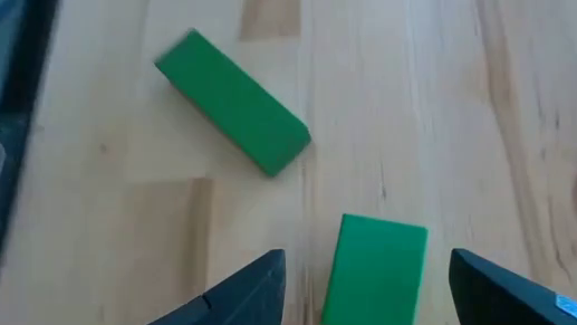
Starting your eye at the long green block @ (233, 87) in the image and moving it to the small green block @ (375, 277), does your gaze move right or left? right
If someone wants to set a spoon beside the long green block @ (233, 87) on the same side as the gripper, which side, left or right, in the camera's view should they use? right
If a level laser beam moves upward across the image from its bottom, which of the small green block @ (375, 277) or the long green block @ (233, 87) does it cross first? the small green block
